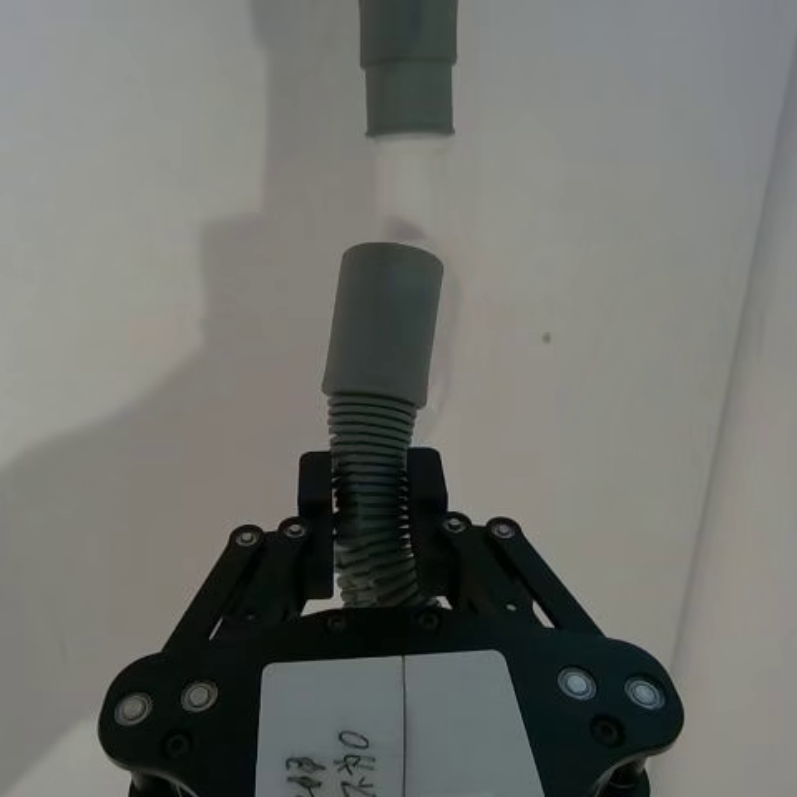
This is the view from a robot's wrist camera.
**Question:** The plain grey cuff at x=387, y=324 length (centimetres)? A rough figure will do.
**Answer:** 4 centimetres.

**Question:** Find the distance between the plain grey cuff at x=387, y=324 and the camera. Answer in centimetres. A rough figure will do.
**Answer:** 17 centimetres.

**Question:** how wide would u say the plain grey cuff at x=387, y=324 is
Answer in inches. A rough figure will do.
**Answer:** 1 inch.

